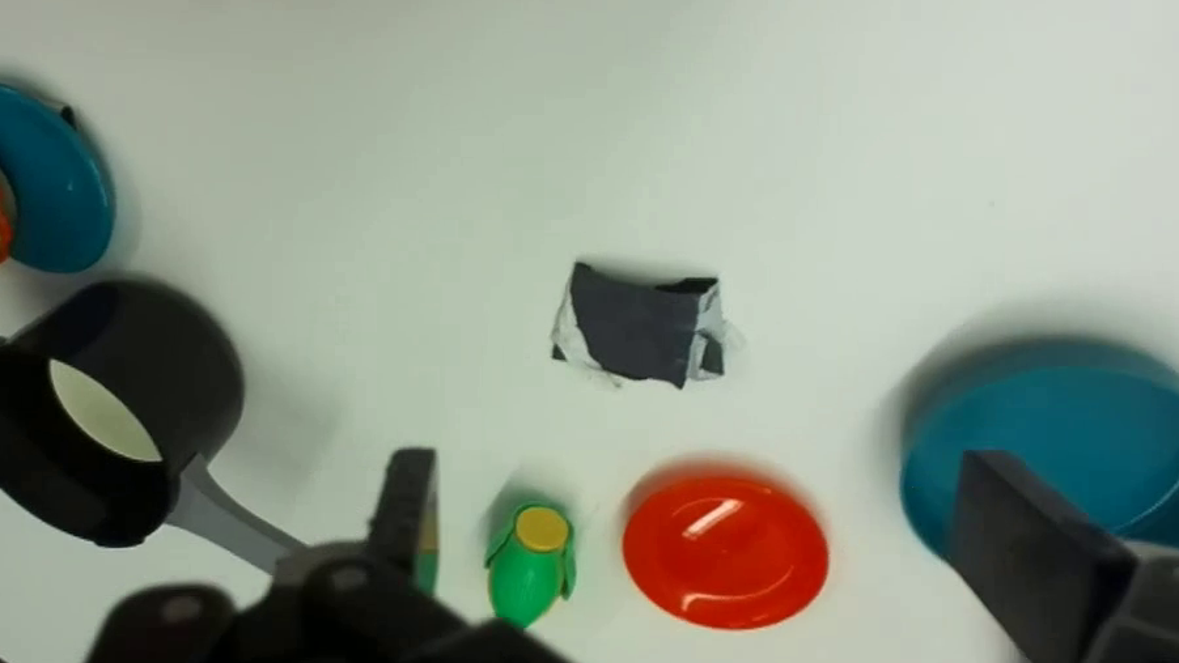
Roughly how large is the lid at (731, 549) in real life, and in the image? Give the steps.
Actual span ≈ 9.5 cm
Edges: (623, 549), (827, 549)
Span in the image = 827 - 623 = 204 px
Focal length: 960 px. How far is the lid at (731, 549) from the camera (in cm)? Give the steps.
Depth = focal length · actual span / span in the image = 960 · 9.5 / 204 = 44.7 cm
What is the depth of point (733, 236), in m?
0.38
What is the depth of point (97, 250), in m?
0.47
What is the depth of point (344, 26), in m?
0.38
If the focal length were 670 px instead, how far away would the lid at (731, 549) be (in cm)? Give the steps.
Depth = focal length · actual span / span in the image = 670 · 9.5 / 204 = 31.2 cm
